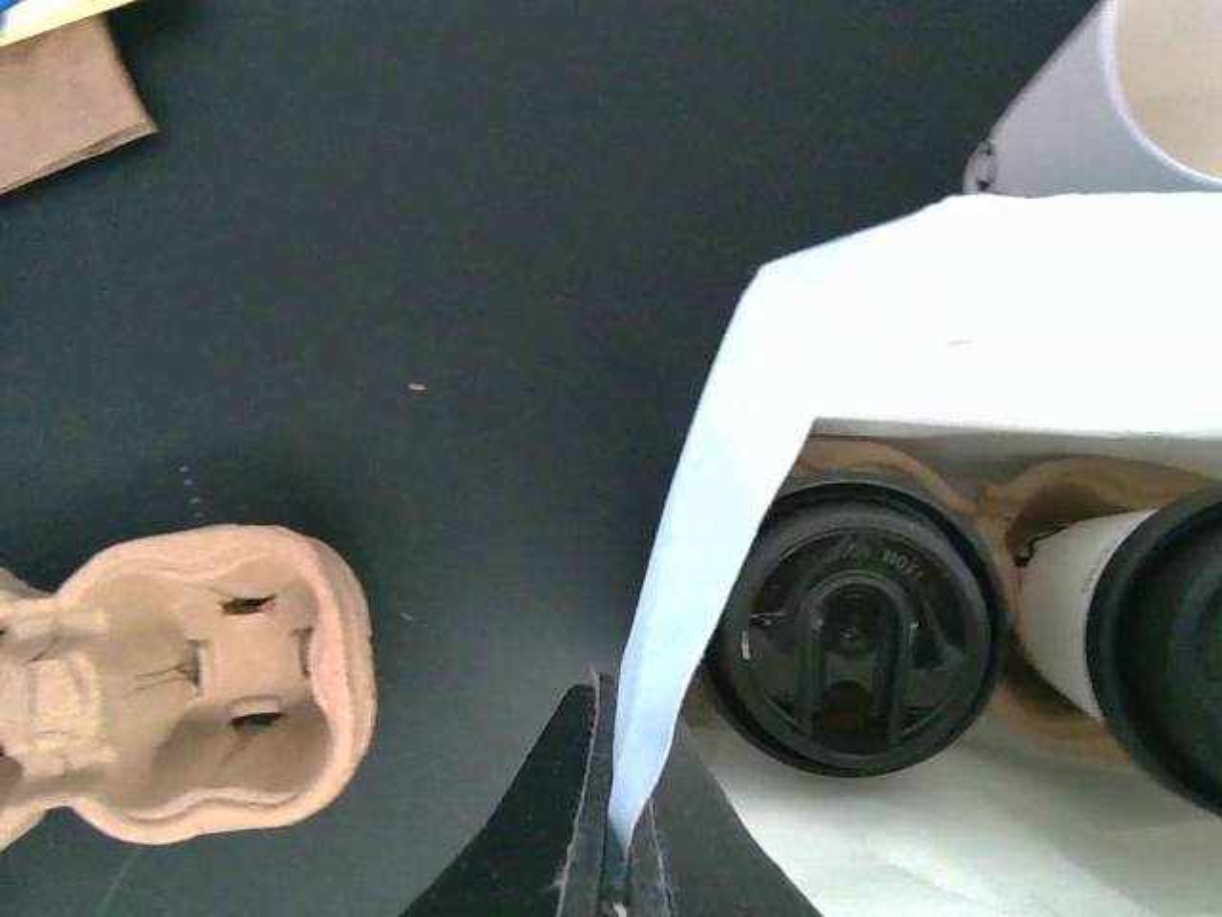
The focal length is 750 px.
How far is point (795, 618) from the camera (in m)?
0.204
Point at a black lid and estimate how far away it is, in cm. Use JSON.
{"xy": [854, 658], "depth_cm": 20.5}
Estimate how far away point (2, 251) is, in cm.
31.6
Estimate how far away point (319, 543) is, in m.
0.268
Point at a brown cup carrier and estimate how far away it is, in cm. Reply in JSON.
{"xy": [188, 696], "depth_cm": 28.9}
